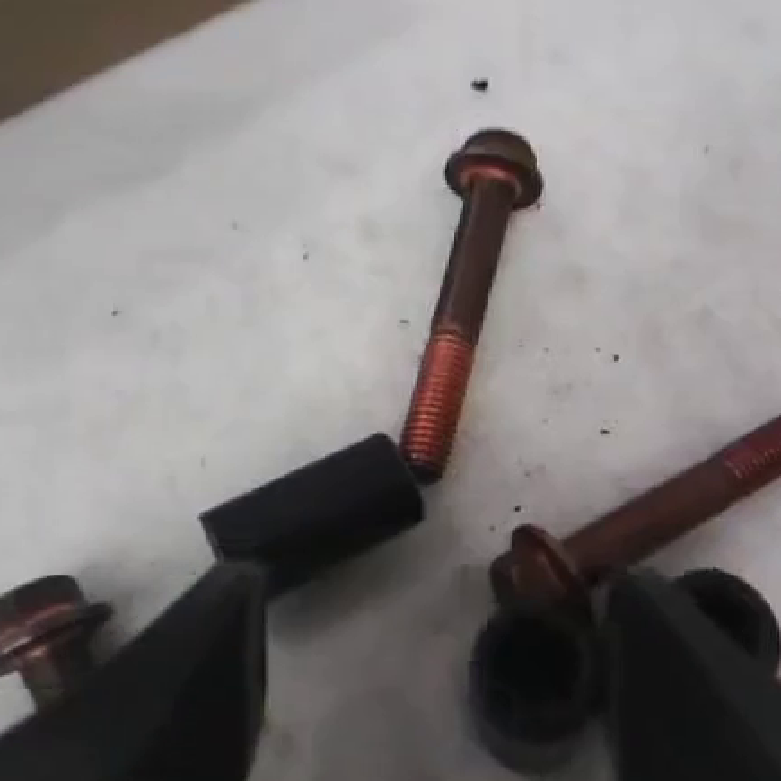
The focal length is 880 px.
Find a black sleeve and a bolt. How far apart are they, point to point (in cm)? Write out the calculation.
Black sleeve: pixel (313, 512), depth ≈ 14.4 cm
Bolt: pixel (473, 297), depth ≈ 17.3 cm
Offset across the image ≈ 4.7 cm
Depth offset = 17.3 - 14.4 = 2.9 cm
Straight-line distance = sqrt(offset across the image^2 + depth offset^2) = sqrt(4.7^2 + 2.9^2) = 5.5 cm
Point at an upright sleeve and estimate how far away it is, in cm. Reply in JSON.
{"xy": [528, 677], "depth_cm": 13.5}
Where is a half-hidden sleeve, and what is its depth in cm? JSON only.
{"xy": [744, 609], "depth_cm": 13.7}
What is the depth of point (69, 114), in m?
0.194
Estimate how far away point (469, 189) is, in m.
0.185
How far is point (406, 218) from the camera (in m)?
0.190
